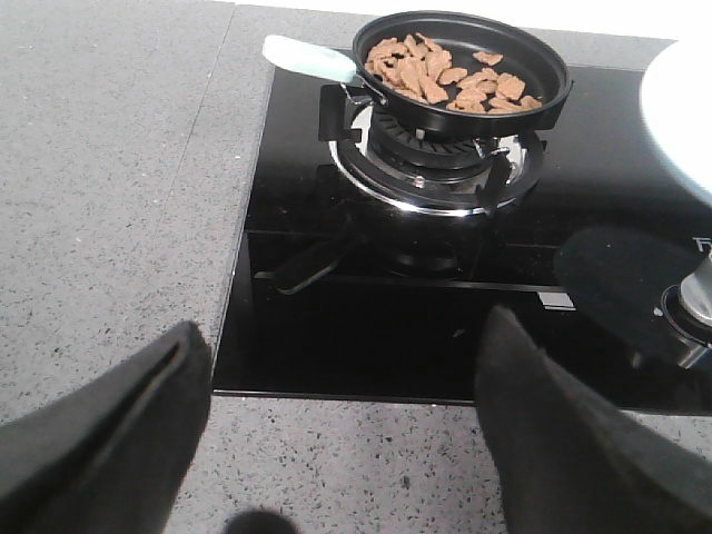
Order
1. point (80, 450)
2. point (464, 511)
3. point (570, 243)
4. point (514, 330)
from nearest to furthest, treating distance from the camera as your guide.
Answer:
point (80, 450) < point (514, 330) < point (464, 511) < point (570, 243)

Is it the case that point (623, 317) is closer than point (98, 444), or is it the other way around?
point (98, 444)

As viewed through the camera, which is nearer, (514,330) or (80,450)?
(80,450)

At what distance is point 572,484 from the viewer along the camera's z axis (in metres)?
0.08

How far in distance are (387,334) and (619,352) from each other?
14.5 centimetres

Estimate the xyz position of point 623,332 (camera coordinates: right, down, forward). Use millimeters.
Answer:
(172, 58, 354)

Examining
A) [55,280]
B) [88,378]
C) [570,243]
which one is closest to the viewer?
[88,378]

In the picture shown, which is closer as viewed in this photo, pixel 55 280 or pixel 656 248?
pixel 55 280

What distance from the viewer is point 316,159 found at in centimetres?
45.3

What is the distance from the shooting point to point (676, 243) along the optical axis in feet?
1.36

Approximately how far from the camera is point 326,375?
31.5 centimetres

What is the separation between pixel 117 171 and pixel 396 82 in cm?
22.6

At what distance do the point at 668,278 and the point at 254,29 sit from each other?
1.575 feet

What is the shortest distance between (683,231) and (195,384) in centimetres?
43.0

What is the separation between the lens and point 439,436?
0.30 meters

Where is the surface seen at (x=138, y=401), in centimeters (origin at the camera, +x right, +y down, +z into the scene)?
(-3.2, 2.3, 8.1)

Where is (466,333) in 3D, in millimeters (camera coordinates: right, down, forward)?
(69, 57, 343)

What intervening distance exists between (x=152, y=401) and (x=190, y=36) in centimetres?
58.0

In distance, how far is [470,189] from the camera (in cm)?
42.1

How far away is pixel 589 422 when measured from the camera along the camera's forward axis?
0.259 feet

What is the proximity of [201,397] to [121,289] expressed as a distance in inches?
10.66

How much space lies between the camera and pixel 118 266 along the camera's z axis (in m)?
0.36

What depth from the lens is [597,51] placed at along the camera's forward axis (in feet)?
2.12
